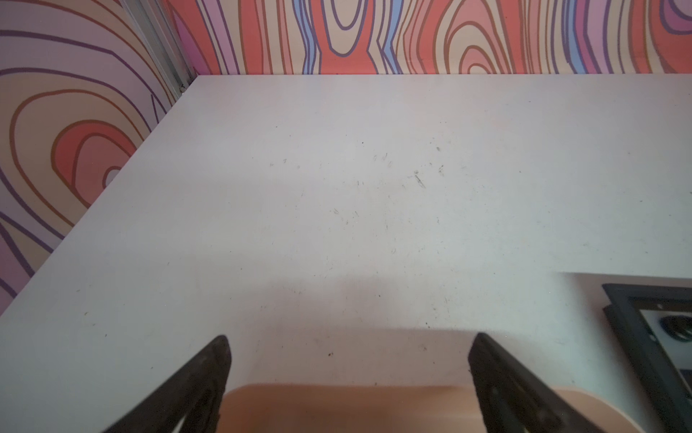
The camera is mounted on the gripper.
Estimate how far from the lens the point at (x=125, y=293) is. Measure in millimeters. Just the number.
176
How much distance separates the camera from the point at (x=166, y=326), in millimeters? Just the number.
162
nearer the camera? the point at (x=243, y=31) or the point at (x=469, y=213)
point at (x=469, y=213)
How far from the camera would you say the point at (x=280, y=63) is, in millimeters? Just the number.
392
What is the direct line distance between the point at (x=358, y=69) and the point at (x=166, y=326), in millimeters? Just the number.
396
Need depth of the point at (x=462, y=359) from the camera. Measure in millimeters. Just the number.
146
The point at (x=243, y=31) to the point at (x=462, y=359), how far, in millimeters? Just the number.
460
